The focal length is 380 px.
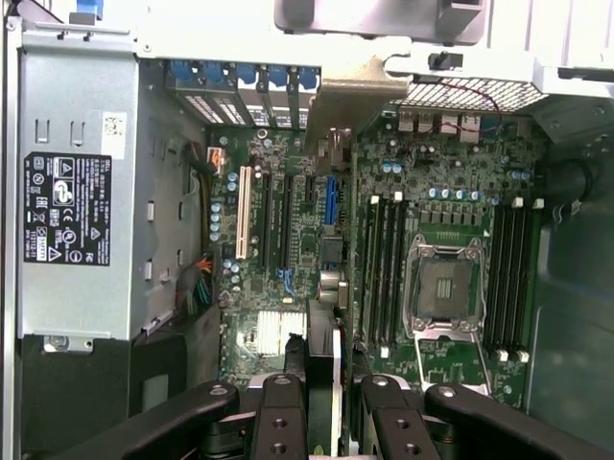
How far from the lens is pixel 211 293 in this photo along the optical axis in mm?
343

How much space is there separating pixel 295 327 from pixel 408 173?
18.3cm

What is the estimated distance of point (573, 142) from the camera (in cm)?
30.6

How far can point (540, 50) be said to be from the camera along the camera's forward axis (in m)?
0.377

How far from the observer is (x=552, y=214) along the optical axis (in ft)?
1.155

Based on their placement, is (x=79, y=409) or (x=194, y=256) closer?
(x=79, y=409)

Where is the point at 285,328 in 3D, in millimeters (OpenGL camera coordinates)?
(-20, -91, -366)

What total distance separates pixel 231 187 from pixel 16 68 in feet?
0.584

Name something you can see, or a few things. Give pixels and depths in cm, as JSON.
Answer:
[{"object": "gpu", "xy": [323, 359], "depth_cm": 12.3}, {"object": "empty CPU socket", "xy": [446, 282], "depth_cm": 36.7}]

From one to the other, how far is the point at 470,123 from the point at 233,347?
30.2 centimetres

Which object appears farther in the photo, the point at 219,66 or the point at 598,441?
the point at 598,441

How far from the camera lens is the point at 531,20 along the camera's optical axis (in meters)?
0.376

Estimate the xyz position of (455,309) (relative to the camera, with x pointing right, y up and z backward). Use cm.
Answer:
(14.5, -7.3, -36.7)

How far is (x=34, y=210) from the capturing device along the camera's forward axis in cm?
21.6

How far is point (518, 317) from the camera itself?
1.198 feet

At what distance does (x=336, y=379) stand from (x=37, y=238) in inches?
7.72

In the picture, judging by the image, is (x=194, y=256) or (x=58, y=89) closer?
(x=58, y=89)

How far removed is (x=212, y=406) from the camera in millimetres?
92
